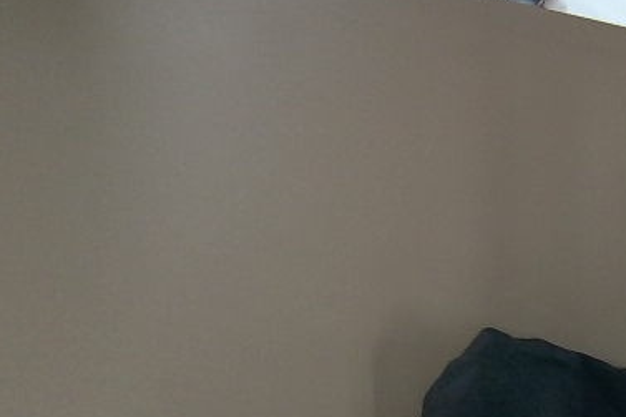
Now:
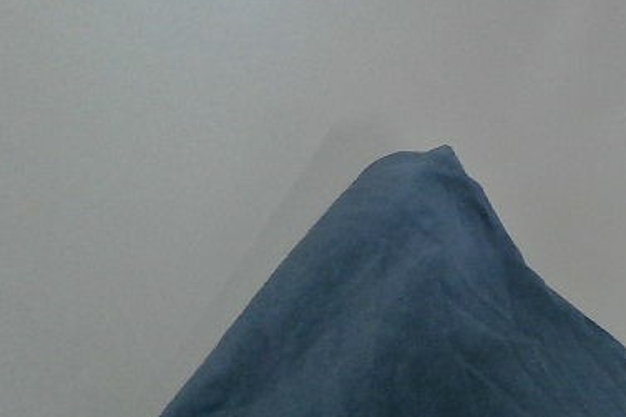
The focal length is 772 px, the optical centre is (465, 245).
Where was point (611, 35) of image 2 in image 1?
out of view
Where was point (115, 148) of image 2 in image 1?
out of view
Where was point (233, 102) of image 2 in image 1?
out of view
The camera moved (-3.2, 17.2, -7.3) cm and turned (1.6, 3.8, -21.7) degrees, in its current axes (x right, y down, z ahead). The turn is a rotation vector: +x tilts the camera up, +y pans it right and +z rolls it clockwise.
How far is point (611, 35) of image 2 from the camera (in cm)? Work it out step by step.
Same point in image 1: out of view, so can't triangulate
Estimated depth ≈ 50.7 cm
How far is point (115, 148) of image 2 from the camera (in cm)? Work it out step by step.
Same point in image 1: out of view, so can't triangulate
Estimated depth ≈ 32.1 cm
